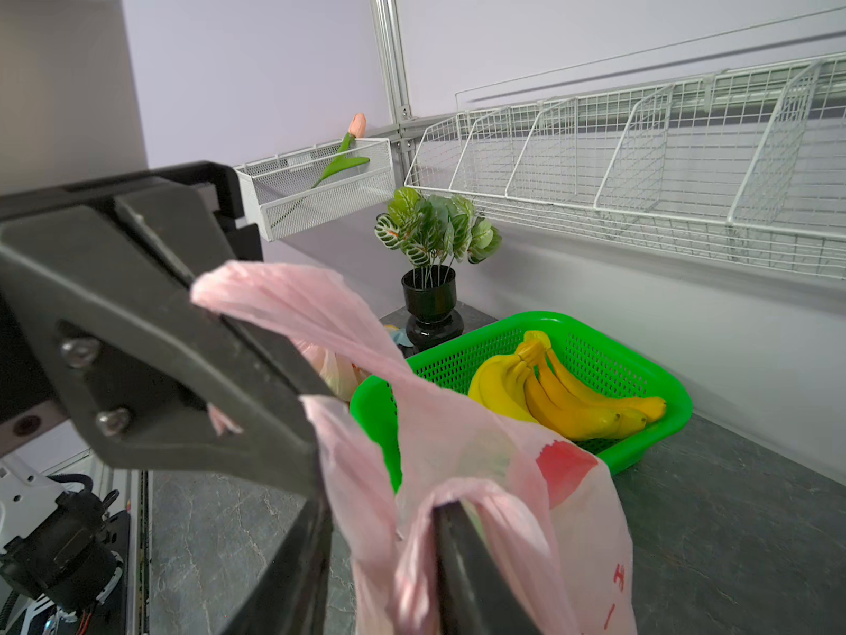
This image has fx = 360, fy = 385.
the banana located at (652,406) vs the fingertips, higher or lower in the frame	higher
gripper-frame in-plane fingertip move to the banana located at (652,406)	right by 293mm, then down by 172mm
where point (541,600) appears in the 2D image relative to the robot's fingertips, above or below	below
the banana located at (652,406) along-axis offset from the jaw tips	239mm
